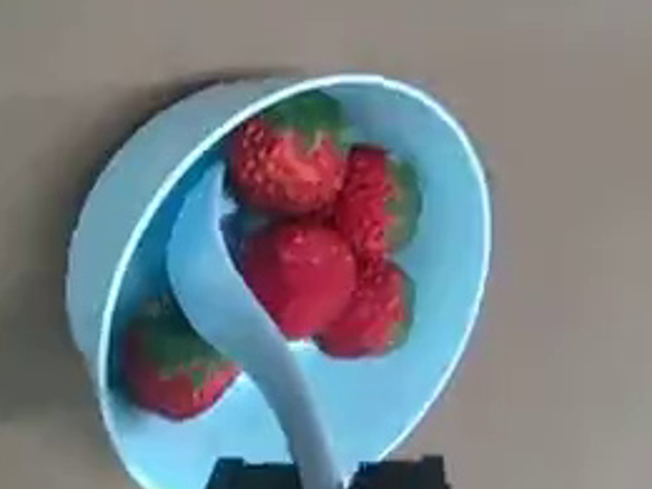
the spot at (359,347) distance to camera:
27 centimetres.
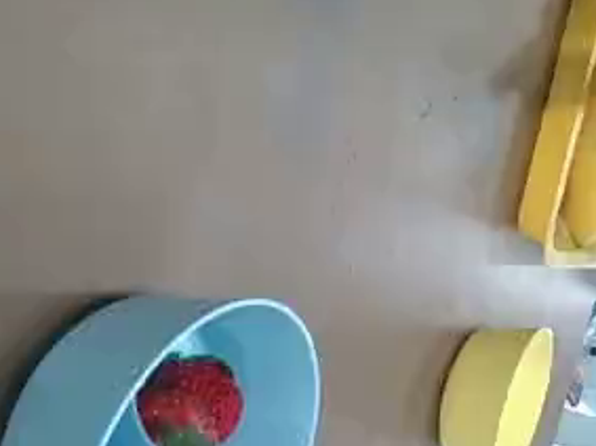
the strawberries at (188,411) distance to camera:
25 centimetres.
